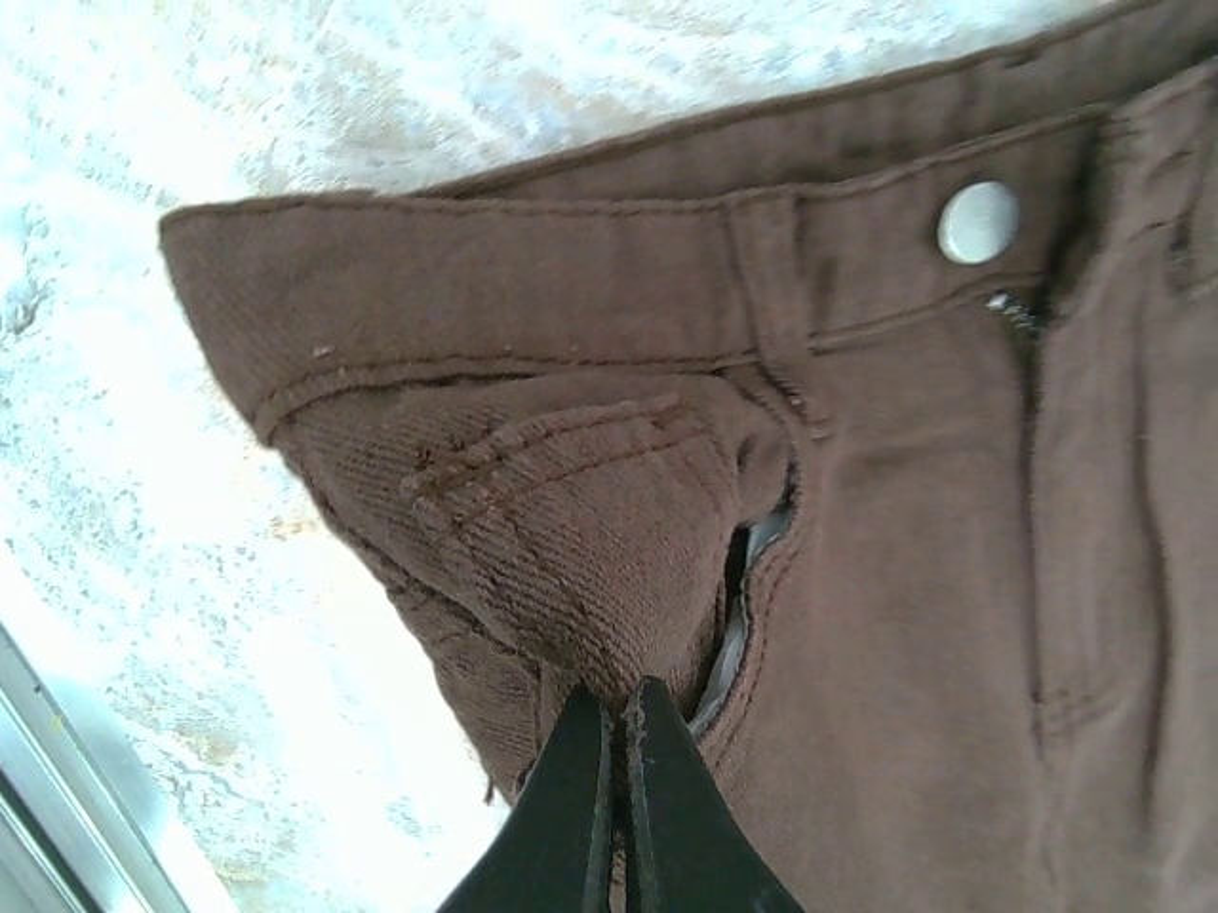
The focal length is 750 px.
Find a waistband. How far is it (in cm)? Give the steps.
Pixel: (678, 246)
Endpoints: (688, 119), (742, 362)
Apparent span = √((742 − 688)² + (362 − 119)²) = 249 px
Physical span ≈ 5.2 cm
Depth = focal length × physical span / apparent span = 750 × 5.2 / 249 = 15.7 cm
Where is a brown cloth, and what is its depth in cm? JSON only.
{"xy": [547, 375], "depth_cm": 14.9}
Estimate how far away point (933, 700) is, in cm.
20.5
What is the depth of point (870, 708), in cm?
20.1
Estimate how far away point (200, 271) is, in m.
0.13
